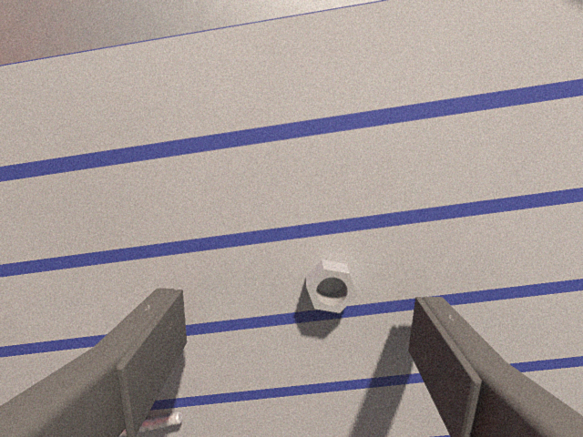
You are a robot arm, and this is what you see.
Query: Range to the surface at (106, 256)? Roughly is fine. Reply in plain English.
Result: I'd estimate 4 inches.
Query: Range to the nut at pixel (331, 299)? Roughly is fine. Reply in plain English.
Result: I'd estimate 4 inches.
Query: Range to the surface at (294, 309)? Roughly is fine. Reply in plain English.
Result: I'd estimate 4 inches.
Query: Range to the surface at (342, 360)? Roughly is fine. Reply in plain English.
Result: I'd estimate 4 inches.
Query: Range to the surface at (443, 18)? Roughly is fine. Reply in plain English.
Result: I'd estimate 3 inches.
Query: Range to the surface at (372, 35)? Roughly is fine. Reply in plain English.
Result: I'd estimate 3 inches.
Query: If I'm looking through this camera, how far away is the surface at (189, 315)? Roughly is fine. Reply in plain English.
Result: Depth: 4 inches.
Query: How far away does the surface at (524, 89) sit from the point where this was shot? Roughly is fine. Reply in plain English.
Result: I'd estimate 3 inches.
